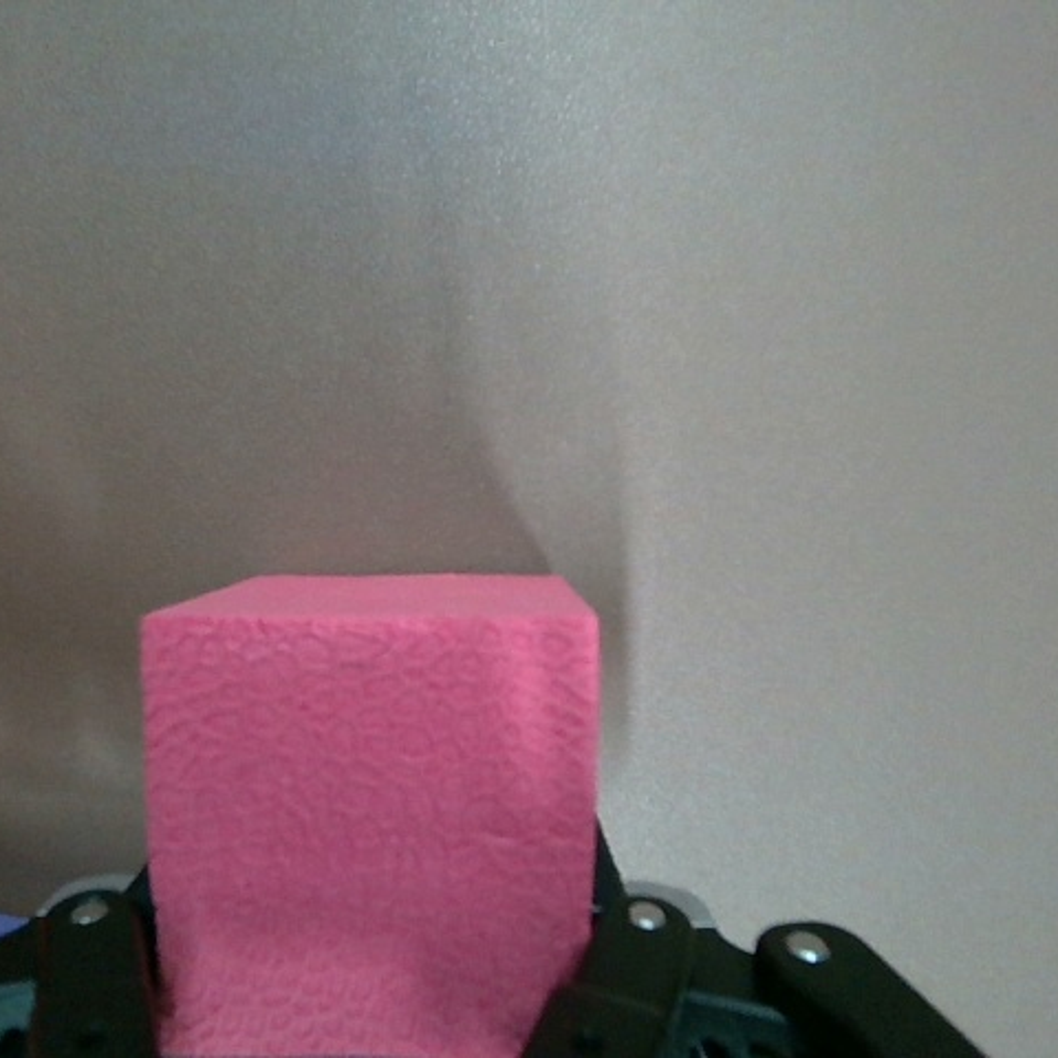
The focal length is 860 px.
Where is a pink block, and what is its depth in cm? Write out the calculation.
Position in the image: (371, 743)
Edge pixels: (148, 816), (594, 816)
Apparent size = 594 - 148 = 446 px
True size ≈ 5.4 cm
Distance = focal length × true size / apparent size = 860 × 5.4 / 446 = 10.4 cm
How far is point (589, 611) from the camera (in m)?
0.105
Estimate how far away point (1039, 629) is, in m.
0.177
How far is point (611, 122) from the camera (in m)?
0.166
